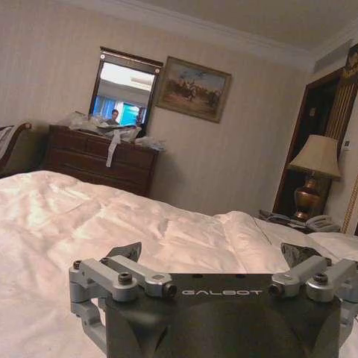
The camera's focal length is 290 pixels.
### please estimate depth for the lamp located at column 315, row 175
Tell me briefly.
Maybe 2.38 meters.

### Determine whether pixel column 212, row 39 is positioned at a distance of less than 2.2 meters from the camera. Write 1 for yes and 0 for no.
0

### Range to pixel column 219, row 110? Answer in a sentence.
Pixel column 219, row 110 sits about 3.66 meters away.

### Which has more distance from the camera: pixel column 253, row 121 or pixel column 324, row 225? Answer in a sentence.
Pixel column 253, row 121 is further.

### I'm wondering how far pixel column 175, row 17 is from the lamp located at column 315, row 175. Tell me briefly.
roughly 2.55 meters

